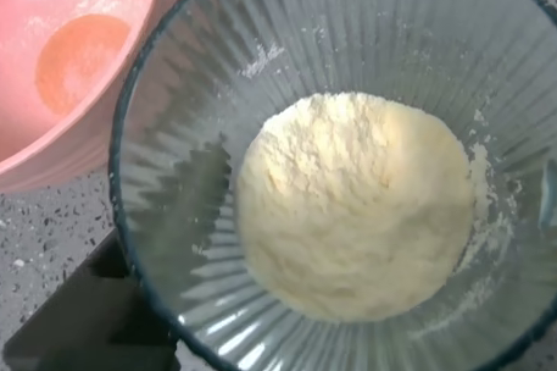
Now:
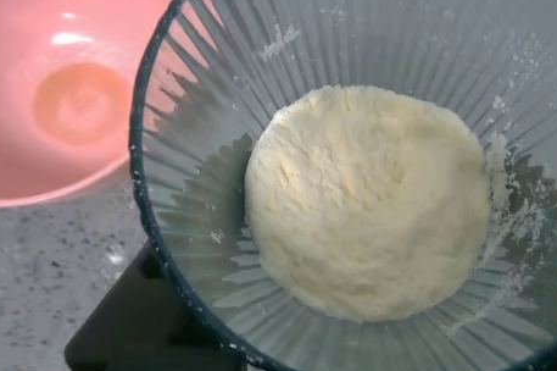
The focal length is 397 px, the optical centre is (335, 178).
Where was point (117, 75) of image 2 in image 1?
[123, 22]
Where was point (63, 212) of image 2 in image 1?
[86, 206]
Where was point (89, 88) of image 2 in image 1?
[94, 46]
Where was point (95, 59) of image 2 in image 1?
[96, 8]
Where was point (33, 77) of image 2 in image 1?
[32, 46]
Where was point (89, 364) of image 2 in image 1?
on the gripper
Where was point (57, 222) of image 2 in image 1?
[81, 219]
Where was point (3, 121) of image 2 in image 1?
[3, 104]
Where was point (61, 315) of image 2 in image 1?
hidden
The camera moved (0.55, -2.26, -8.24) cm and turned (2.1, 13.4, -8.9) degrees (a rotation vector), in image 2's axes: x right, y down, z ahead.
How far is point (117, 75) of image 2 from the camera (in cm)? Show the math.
In image 1: (123, 22)
Lens distortion: small
Corrected for the turn = (123, 22) rotated by (-2.1, -13.4, 8.9) degrees = (22, -29)
Shift in y = -29 - 75 = -104 px
Pixels from centre = -29 - 178 = -207 px
Depth = (focal length × move down - pixels from centre × move ahead) / shift = (397 × (-2.26) - (-207) × (-8.24)) / (-104) = (-897.22 - 1705.68) / (-104) = -2602.9 / (-104) = 25.0 cm
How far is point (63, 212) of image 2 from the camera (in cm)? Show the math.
In image 1: (86, 206)
Lens distortion: small
Corrected for the turn = (86, 206) rotated by (-2.1, -13.4, 8.9) degrees = (-72, 173)
Shift in x = -72 - 63 = -135 px
Pixels from centre = -72 - 335 = -407 px
Depth = (focal length × move right - pixels from centre × move ahead) / shift = (397 × 0.55 - (-407) × (-8.24)) / (-135) = (218.35 - 3353.68) / (-135) = -3135.33 / (-135) = 23.2 cm
